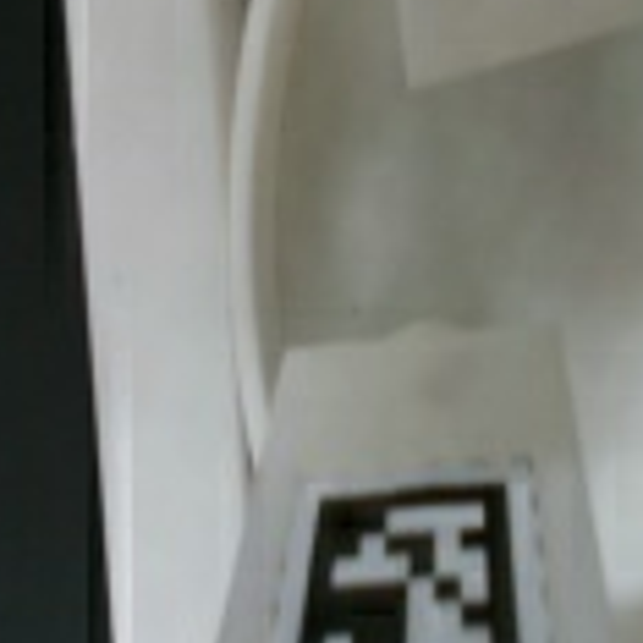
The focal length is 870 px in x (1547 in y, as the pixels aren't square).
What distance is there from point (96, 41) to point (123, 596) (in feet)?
0.147

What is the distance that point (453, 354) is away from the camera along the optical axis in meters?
0.107

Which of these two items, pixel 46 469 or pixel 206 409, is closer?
pixel 206 409

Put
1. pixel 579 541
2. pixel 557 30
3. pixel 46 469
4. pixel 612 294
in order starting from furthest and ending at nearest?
pixel 46 469
pixel 612 294
pixel 557 30
pixel 579 541

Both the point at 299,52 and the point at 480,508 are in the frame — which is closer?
the point at 480,508

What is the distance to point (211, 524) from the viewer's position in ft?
0.411

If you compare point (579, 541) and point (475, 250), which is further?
point (475, 250)

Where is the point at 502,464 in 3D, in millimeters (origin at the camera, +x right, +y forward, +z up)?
(19, 92, -9)

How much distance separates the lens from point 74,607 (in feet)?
0.524

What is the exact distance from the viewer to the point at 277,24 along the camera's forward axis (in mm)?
125

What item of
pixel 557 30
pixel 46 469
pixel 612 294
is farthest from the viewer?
pixel 46 469

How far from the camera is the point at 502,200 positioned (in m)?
0.138

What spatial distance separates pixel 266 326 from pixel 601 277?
5.3 cm

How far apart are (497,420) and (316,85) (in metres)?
0.054

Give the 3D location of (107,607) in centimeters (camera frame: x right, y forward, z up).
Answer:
(-3.9, 15.9, -2.9)

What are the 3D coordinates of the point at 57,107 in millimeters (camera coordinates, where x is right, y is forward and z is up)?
(-47, 157, 21)

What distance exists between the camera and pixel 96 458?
0.519 ft

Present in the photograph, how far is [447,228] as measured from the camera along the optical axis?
13.9 centimetres

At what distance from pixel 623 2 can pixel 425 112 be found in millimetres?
36

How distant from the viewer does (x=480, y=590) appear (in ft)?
0.261

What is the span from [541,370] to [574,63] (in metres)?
0.044

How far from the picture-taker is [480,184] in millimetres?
138
